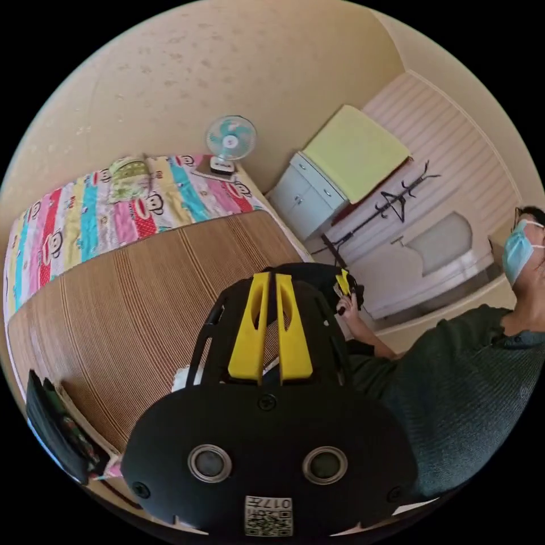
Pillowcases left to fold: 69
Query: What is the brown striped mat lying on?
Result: The brown striped mat is lying on the bed.
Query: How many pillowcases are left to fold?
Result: 69 pillowcases
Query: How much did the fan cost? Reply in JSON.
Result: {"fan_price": "can't tell from the photo"}
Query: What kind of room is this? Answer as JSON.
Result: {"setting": "bedroom"}
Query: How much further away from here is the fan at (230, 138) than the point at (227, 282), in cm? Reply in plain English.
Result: The fan at (230, 138) is 14.8 centimetres farther back.
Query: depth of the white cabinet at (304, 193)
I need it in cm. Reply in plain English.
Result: I'd say 207.3 centimetres.
